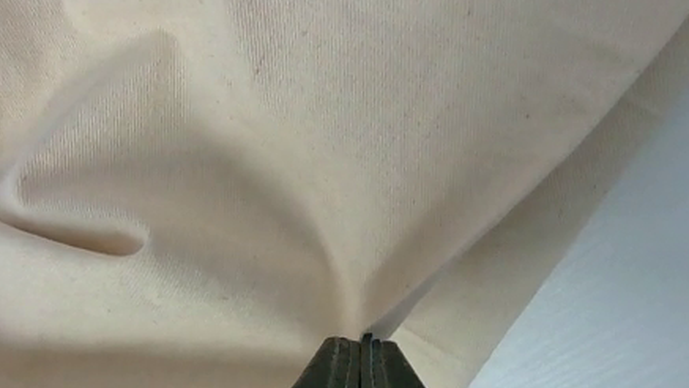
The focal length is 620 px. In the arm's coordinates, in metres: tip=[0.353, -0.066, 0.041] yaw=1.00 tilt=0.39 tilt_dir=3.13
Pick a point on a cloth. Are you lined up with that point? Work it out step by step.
Cloth: at (188, 134)
Where the gripper would land: (367, 298)
Gap right in the picture ≈ -0.049 m
Gap up in the picture ≈ 0.040 m
Picture right, in the arm's axes = (cos(yaw), sin(yaw)) = (cos(1.00), sin(1.00)) = (0.540, 0.841)
Picture up, in the arm's axes = (-sin(yaw), cos(yaw)) = (-0.841, 0.540)
Move = gap right × picture right + gap up × picture up = -0.049 × (0.540, 0.841) + 0.040 × (-0.841, 0.540) = (-0.060, -0.020) m
Goal = tip + move = (0.353, -0.066) + (-0.060, -0.020) = (0.293, -0.086) m
Length of the move = √((-0.060)² + (-0.020)²) = 0.063 m
Lined up (within 0.02 m)? 0.063 ≥ 0.02, so no
